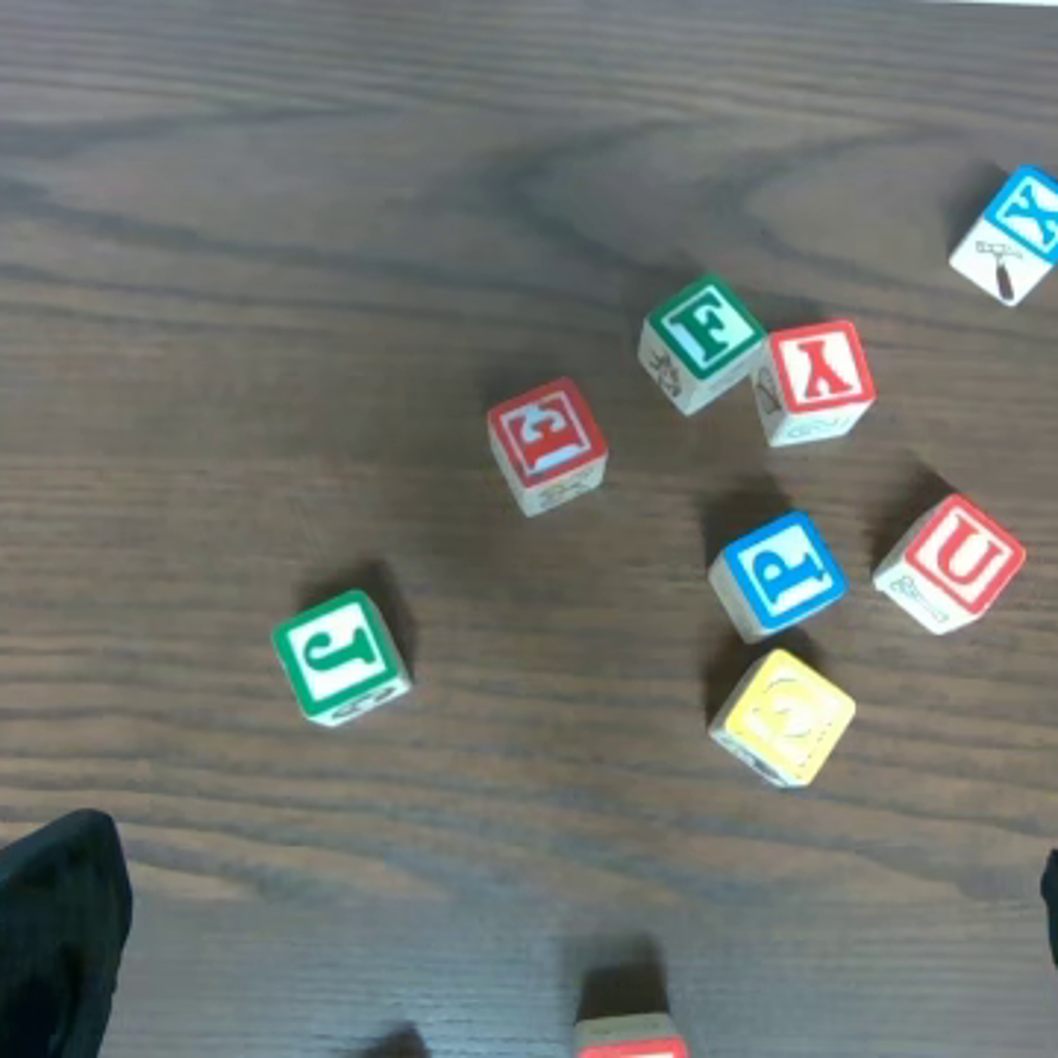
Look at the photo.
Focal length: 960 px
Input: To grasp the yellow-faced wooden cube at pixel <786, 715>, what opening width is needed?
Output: roughly 0.032 meters
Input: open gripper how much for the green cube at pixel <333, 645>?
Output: roughly 0.031 meters
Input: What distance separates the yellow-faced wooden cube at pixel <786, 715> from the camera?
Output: roughly 0.283 meters
